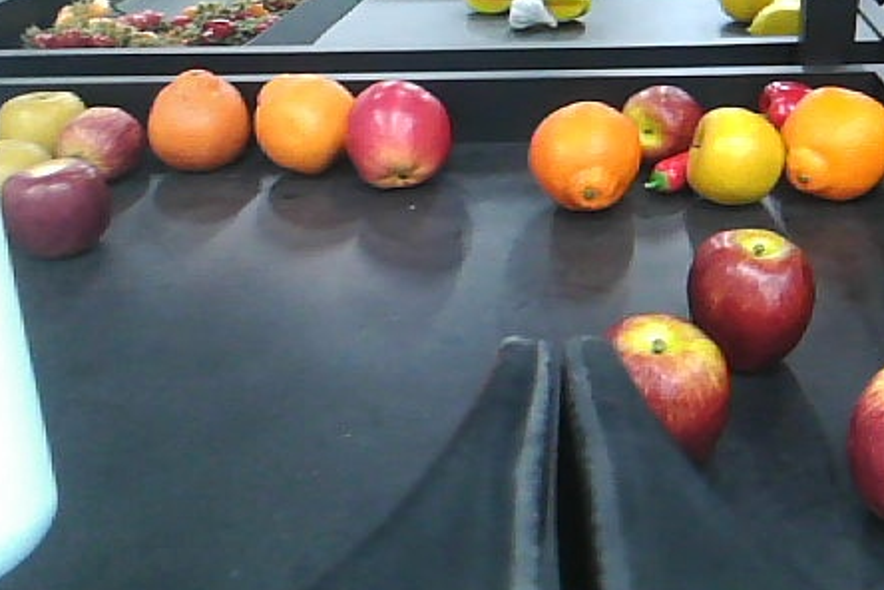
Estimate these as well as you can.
Q1. Measure the width of the orange @ (584, 148) from the image. In inches, please. Just the number.
A1. 4

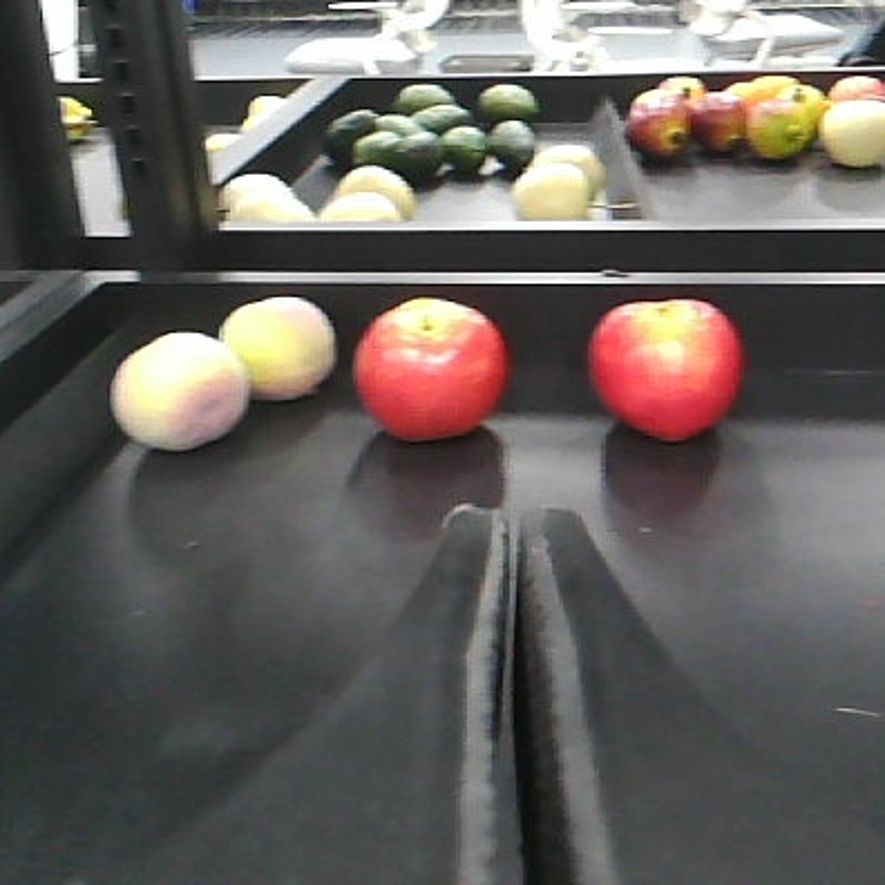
Q2. Measure the width of the red apple @ (667, 358) from the image. In inches, please. Just the number.
A2. 4

